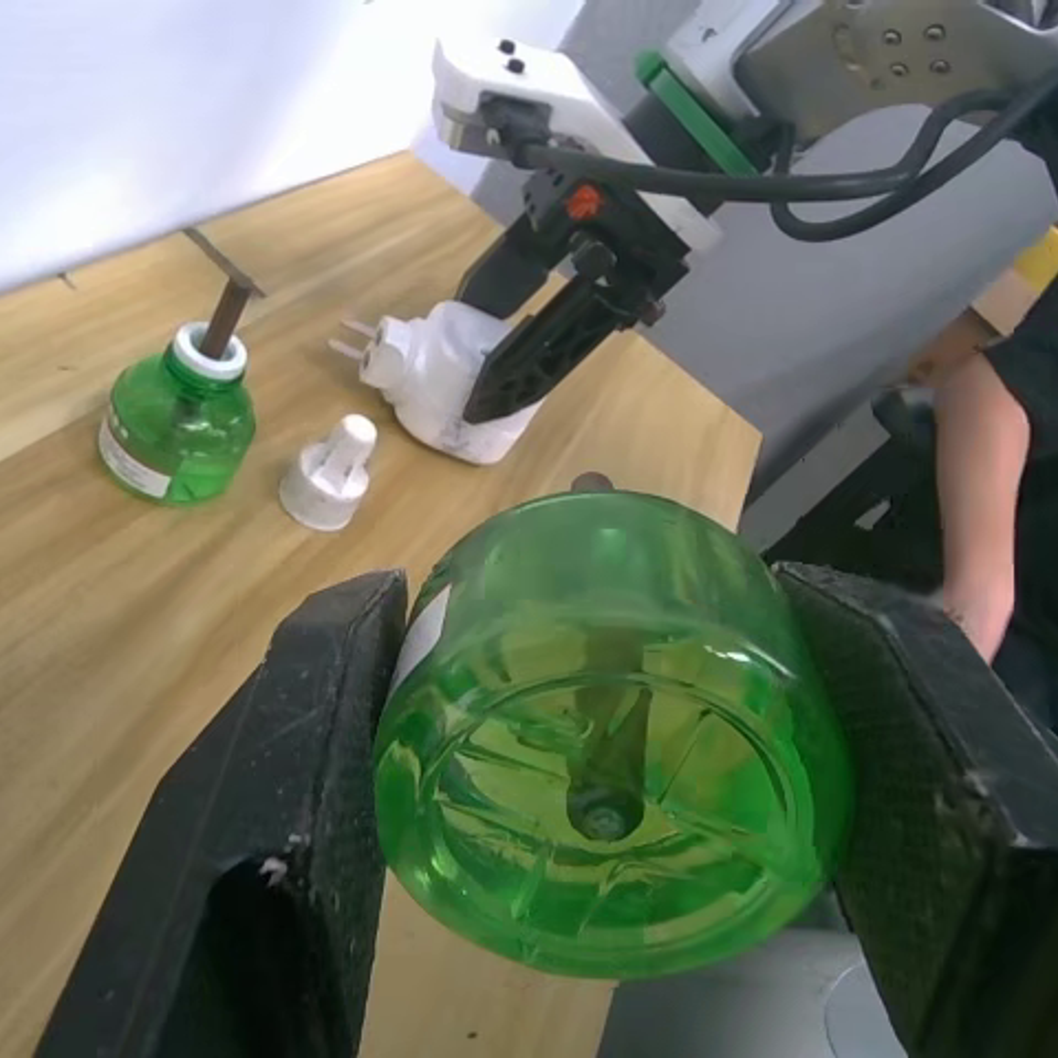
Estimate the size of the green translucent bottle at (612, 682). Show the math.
Physical span ≈ 4.9 cm
Edges: (612, 492), (612, 975)
Span in pixels = 975 - 492 = 483 px
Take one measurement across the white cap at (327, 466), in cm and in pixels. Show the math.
Physical span ≈ 2.4 cm
Edges: (303, 452), (365, 489)
Span in pixels = √((365 - 303)² + (489 - 452)²) = 72 px
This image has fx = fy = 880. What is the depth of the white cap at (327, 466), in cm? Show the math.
Distance = focal length × physical span / span in pixels = 880 × 2.4 / 72 = 29.3 cm
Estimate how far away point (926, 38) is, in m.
0.246
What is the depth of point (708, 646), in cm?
7.3
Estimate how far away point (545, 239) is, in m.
0.310
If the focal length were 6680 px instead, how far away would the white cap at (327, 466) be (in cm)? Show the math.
Distance = focal length × physical span / span in pixels = 6680 × 2.4 / 72 = 222.7 cm
